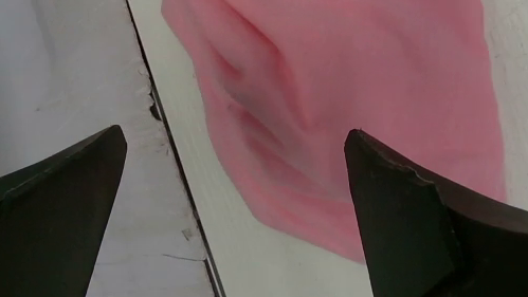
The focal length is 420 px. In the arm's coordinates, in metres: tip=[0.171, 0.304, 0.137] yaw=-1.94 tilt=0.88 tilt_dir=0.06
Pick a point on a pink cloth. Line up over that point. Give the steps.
Pink cloth: at (323, 7)
Going straight down, the gripper lands at: (274, 120)
Error right in the image: about 0.015 m
Error up in the image: about 0.049 m
Image right, in the arm's axes = (cos(yaw), sin(yaw)) = (cos(-1.94), sin(-1.94)) = (-0.361, -0.933)
Image up, in the arm's axes = (-sin(yaw), cos(yaw)) = (0.933, -0.361)
Move = error right * image right + error up * image up = 0.015 * (-0.361, -0.933) + 0.049 * (0.933, -0.361) = (0.040, -0.032) m
New position = tip + move = (0.171, 0.304) + (0.040, -0.032) = (0.211, 0.272) m
Distance to move = sqrt(0.040^2 + (-0.032)^2) = 0.051 m
Lined up to begin with (within 0.02 m)? 0.051 >= 0.02, so no
